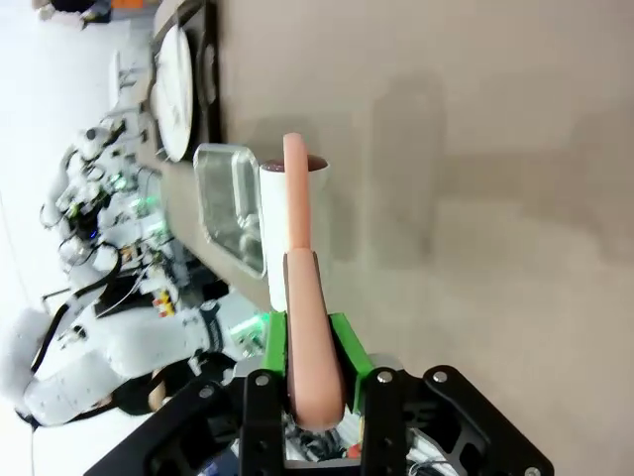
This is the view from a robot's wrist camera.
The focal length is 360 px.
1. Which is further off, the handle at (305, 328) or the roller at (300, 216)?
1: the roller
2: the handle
1
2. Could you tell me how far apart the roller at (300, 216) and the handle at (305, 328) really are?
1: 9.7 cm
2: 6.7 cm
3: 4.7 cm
2
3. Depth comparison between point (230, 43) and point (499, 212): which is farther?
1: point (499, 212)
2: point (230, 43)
2
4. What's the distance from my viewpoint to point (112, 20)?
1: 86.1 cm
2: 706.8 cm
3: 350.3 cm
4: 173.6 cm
3
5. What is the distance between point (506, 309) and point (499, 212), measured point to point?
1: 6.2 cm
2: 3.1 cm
1
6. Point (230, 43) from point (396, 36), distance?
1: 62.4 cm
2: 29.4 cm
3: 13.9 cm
2
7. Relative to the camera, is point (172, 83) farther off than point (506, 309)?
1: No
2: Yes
2
